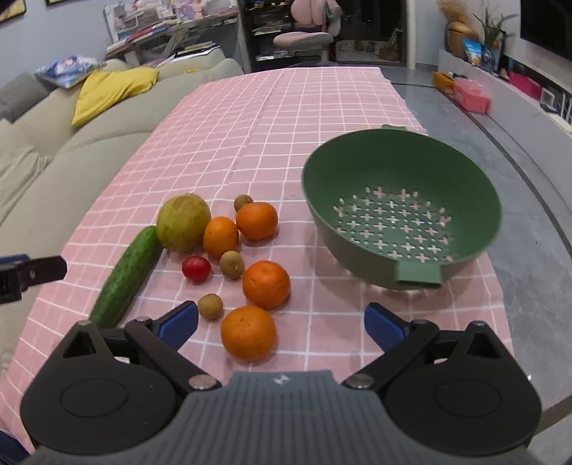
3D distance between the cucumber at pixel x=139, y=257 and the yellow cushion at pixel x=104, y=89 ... 1.228 m
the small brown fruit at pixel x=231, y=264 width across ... 0.025 m
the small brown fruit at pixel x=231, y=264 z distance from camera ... 0.260 m
